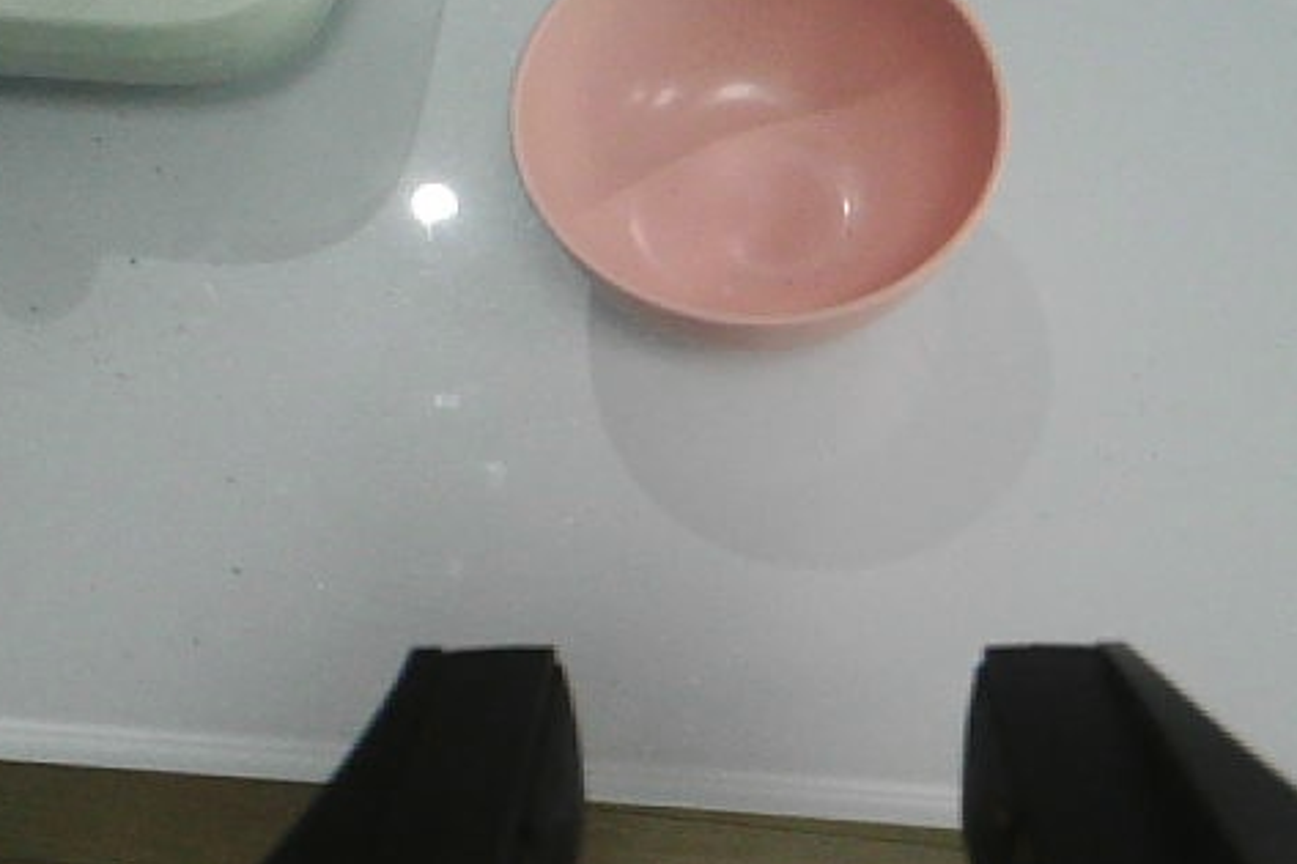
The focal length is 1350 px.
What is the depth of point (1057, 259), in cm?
41.8
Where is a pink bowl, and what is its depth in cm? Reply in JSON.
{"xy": [758, 102], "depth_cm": 41.2}
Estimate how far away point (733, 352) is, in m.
0.402
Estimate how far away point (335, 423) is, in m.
0.391
